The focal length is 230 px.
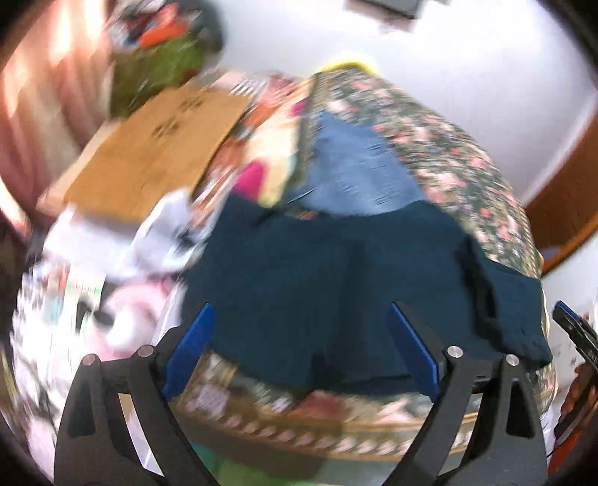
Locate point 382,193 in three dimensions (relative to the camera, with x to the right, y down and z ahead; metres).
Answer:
(0.149, -0.089, 0.390)

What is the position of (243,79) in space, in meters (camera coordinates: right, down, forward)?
(-0.223, -0.643, 0.718)

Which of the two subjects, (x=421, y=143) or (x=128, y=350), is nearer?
(x=128, y=350)

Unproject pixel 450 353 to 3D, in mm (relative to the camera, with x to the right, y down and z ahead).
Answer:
(54, 40, 62)

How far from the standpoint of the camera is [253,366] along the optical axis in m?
0.168

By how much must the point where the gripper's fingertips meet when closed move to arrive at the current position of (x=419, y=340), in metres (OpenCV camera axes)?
(0.046, 0.003, -0.057)

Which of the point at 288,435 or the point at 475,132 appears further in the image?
the point at 475,132

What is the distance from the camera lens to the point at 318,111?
495mm

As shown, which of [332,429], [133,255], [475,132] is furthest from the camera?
[475,132]

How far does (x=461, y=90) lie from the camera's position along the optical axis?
1.010 meters

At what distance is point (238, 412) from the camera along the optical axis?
169 millimetres

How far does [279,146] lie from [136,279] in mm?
370

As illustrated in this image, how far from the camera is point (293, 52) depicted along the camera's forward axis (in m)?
1.073

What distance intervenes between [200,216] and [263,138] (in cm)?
19.9

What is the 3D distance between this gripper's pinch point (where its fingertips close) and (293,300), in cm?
8.1

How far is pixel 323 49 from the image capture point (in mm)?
1033

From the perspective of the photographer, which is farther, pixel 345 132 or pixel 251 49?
pixel 251 49

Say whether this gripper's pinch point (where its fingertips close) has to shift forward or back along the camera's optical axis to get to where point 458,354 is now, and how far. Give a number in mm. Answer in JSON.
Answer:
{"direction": "back", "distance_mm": 70}

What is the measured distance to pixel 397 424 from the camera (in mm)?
133

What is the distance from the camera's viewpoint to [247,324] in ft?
0.607

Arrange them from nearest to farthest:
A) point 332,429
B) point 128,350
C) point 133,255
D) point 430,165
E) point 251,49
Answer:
point 332,429
point 128,350
point 133,255
point 430,165
point 251,49

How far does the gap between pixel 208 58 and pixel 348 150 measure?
1.447 m

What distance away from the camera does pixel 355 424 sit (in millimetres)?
144

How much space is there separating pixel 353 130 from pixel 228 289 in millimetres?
475

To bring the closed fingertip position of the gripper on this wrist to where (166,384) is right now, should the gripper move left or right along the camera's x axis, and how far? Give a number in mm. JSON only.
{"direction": "left", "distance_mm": 45}

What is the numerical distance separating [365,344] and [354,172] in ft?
1.059

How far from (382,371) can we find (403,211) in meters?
0.212
